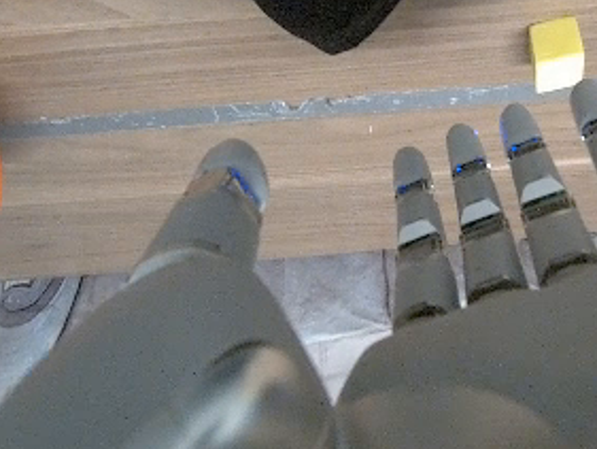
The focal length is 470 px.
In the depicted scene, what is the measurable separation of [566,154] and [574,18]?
5.84 inches

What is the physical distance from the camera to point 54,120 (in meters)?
0.346

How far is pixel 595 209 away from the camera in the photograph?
17.08 inches

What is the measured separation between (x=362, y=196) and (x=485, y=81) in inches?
6.75

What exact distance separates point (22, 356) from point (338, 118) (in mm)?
474

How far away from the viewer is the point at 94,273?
0.615 meters

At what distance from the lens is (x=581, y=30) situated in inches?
9.02

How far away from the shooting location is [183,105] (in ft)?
1.057

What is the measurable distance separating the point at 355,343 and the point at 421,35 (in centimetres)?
34.0

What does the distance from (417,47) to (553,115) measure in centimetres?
12.4

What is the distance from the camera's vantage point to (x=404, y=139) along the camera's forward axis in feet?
1.115

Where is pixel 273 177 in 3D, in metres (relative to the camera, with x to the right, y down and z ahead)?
(-0.016, -0.036, 0.400)

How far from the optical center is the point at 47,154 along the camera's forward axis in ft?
1.257

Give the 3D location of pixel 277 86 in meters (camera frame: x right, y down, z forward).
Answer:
(-0.011, -0.078, 0.298)

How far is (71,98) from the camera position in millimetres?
324

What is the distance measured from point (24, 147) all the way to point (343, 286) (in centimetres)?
30.4

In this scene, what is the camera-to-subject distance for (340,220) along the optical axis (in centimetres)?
46.7

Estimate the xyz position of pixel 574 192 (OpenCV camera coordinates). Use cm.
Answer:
(26.3, -2.6, 40.4)
